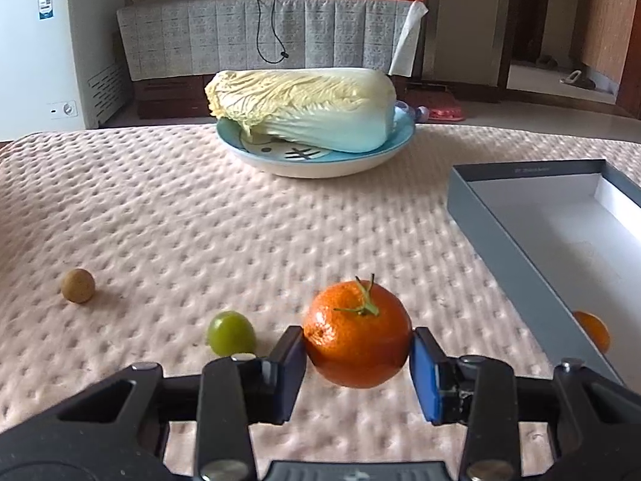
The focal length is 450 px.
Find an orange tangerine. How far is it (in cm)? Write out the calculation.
Location: (359, 334)
Opposite edges: (333, 285), (382, 383)
Apparent size = √((382 − 333)² + (383 − 285)²) = 110 px
Real size ≈ 3.6 cm
Depth = focal length × real size / apparent size = 450 × 3.6 / 110 = 14.7 cm
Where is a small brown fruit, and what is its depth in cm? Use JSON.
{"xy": [78, 286], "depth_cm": 25.6}
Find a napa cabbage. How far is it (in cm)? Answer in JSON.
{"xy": [306, 111], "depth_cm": 41.3}
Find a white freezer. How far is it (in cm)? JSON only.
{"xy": [23, 35], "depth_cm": 125.5}
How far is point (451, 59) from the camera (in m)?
2.049
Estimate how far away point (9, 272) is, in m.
0.275
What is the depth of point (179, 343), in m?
0.245
